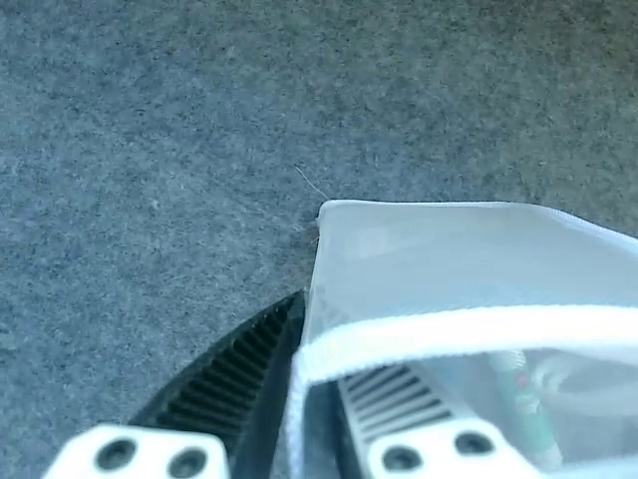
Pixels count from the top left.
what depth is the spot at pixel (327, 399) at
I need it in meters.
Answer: Estimated at 0.097m.
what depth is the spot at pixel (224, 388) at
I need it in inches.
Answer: About 3.6in.
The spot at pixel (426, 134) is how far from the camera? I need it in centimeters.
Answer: Looks like 29.4cm.
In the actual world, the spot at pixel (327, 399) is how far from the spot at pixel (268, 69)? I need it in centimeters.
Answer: Around 24.8cm, point to point.
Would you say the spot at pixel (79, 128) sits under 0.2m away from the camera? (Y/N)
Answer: N
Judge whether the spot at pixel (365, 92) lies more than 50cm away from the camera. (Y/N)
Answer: N
